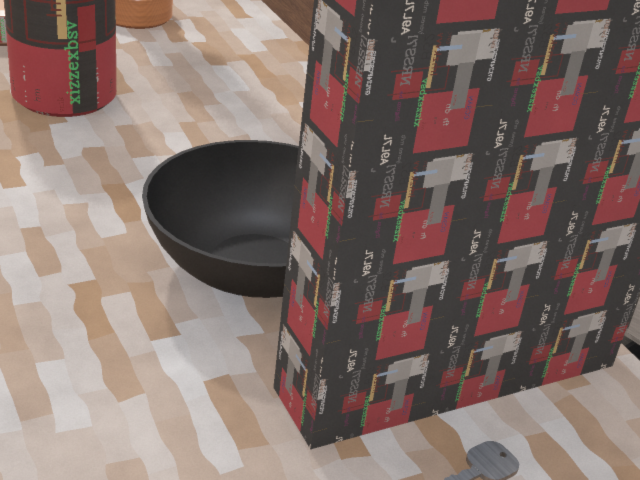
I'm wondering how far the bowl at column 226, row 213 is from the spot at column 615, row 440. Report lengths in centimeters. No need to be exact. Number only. 30
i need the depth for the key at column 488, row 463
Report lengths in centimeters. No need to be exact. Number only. 53
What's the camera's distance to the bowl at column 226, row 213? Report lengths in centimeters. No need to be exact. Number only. 69
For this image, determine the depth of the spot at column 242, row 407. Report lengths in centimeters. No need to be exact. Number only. 55
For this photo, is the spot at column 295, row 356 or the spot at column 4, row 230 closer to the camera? spot at column 295, row 356
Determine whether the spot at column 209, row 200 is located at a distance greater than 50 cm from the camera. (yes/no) Yes.
